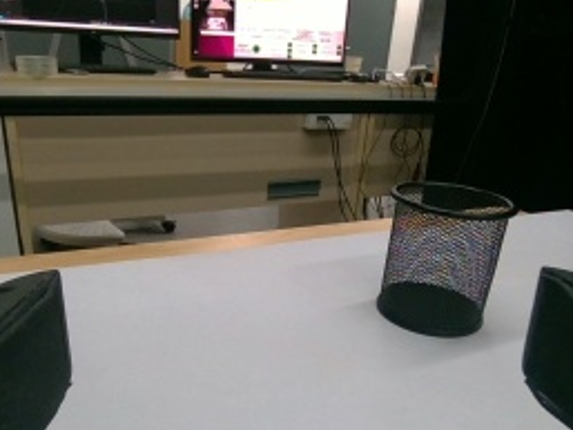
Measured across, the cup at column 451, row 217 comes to 74 mm.
